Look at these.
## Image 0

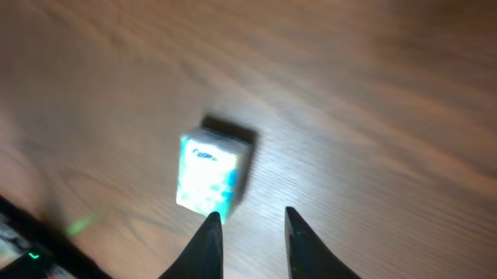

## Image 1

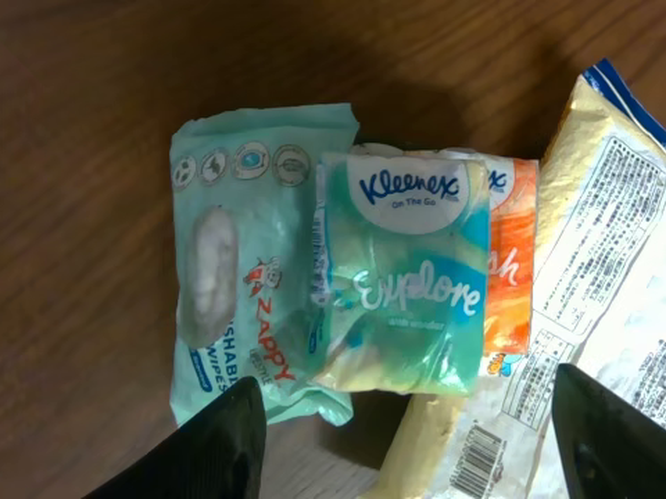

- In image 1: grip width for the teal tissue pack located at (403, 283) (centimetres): 5.2
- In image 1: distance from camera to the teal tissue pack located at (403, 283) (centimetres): 13.4
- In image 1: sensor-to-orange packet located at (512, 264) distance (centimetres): 16.4
